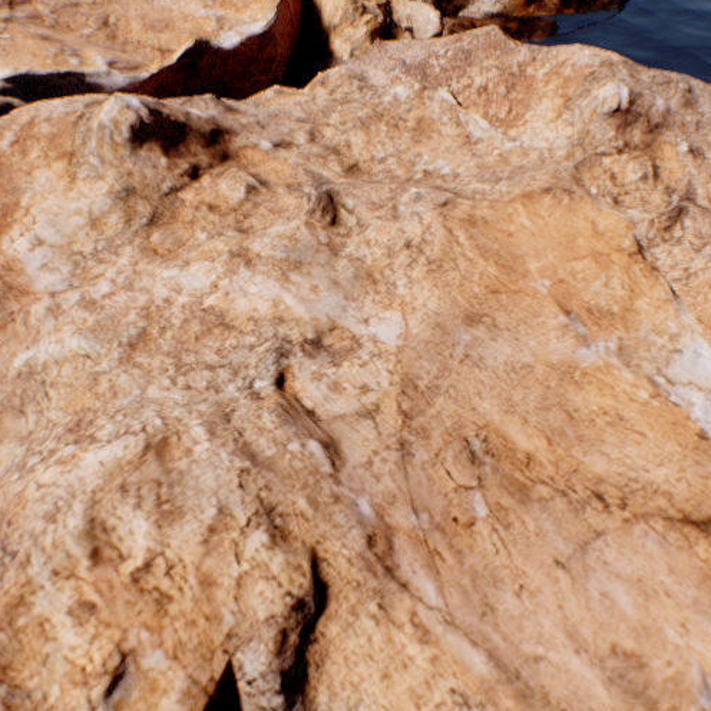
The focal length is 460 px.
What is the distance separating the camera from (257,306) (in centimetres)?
1526

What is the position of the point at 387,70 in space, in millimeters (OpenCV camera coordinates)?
(2069, -19384, 32340)

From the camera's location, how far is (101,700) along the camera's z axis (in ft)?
28.0

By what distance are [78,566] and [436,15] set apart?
45421 millimetres

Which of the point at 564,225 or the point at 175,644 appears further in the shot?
the point at 564,225

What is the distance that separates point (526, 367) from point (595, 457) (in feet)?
10.7

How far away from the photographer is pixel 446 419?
13882 millimetres

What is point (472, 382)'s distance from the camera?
14.6m

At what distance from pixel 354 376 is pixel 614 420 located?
7.89 meters

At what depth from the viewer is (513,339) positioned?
1534 cm

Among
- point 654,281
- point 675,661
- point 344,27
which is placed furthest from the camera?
point 344,27

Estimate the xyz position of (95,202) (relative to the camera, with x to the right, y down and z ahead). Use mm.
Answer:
(-10744, -6243, 18404)

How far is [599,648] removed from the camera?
1034 cm

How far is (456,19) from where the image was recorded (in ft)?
166

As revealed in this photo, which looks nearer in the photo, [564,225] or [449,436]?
[449,436]

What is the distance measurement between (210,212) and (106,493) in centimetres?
1259

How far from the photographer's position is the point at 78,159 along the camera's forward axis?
19427 mm

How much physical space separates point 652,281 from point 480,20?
47285 millimetres

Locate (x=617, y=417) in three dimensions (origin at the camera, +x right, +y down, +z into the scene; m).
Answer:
(7.80, 1.92, 14.31)

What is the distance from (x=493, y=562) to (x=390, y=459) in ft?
11.9

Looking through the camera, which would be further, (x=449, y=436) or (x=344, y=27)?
(x=344, y=27)

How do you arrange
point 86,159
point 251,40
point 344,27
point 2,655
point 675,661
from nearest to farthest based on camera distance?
point 2,655 < point 675,661 < point 86,159 < point 251,40 < point 344,27

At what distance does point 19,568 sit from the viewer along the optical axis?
943 cm
